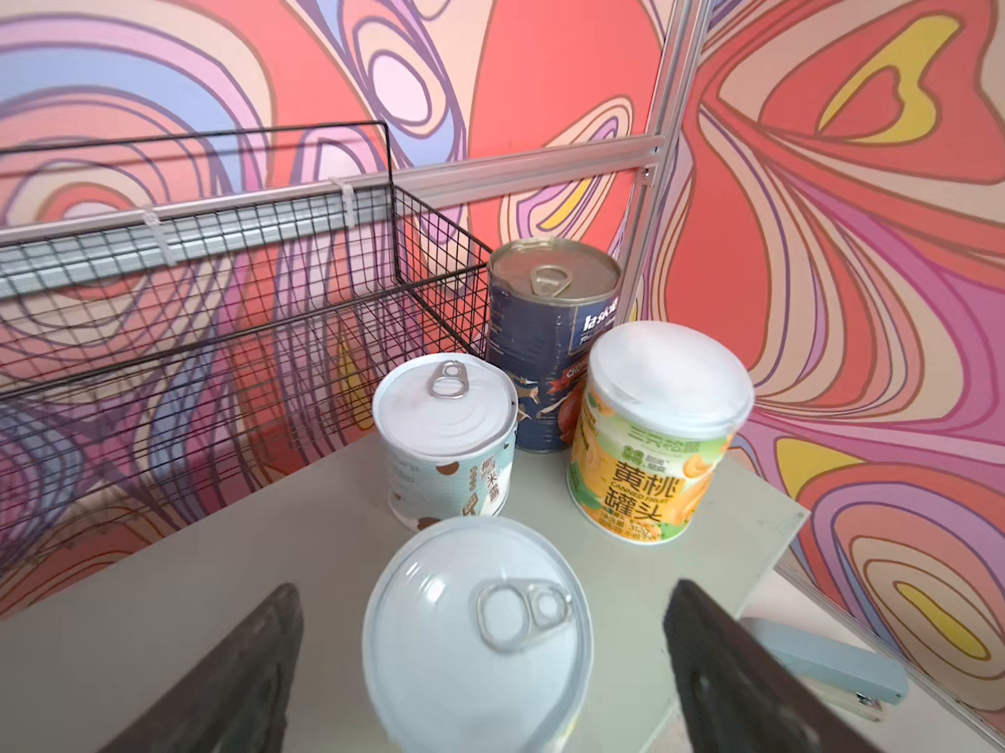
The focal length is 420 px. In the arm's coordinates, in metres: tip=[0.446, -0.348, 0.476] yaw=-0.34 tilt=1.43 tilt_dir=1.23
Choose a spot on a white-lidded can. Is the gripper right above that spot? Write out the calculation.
White-lidded can: pixel (474, 651)
Going straight down, the gripper lands at: (472, 710)
Error right in the image ≈ 0.000 m
Error up in the image ≈ 0.014 m
Image right, in the arm's axes = (cos(yaw), sin(yaw)) = (cos(-0.34), sin(-0.34)) = (0.943, -0.333)
Image up, in the arm's axes = (-sin(yaw), cos(yaw)) = (0.333, 0.943)
Move = error right × image right + error up × image up = 0.000 × (0.943, -0.333) + 0.014 × (0.333, 0.943) = (0.005, 0.013) m
Goal = tip + move = (0.446, -0.348) + (0.005, 0.013) = (0.451, -0.335) m
Length of the move = √(0.005² + 0.013²) = 0.014 m
Lined up (within 0.02 m)? 0.014 < 0.02, so yes
